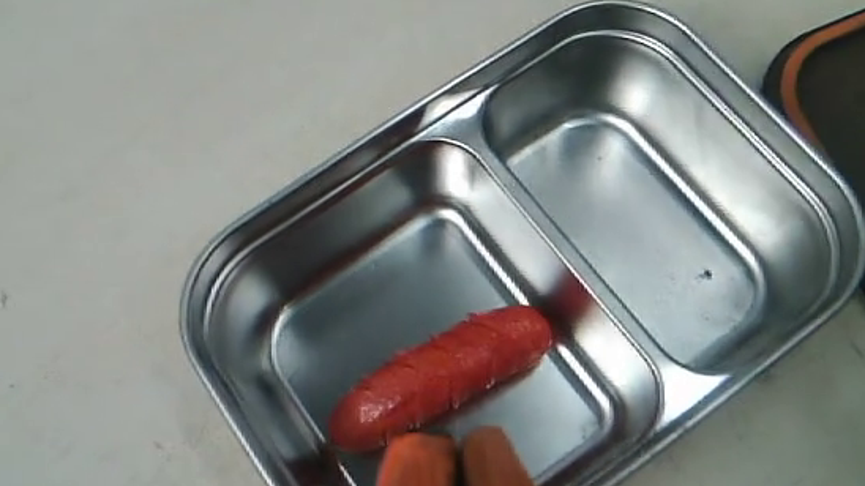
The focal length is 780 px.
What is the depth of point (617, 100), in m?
0.345
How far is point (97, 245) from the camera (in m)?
0.341
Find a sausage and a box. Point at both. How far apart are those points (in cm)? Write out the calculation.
Sausage: at (441, 377), depth ≈ 29.7 cm
Box: at (223, 278), depth ≈ 27.9 cm
Gap across the image ≈ 8.7 cm
Depth gap = 29.7 − 27.9 = 1.8 cm
Straight-line distance = √(gap across the image² + depth gap²) = √(8.7² + 1.8²) = 8.9 cm
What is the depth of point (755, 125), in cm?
30.0
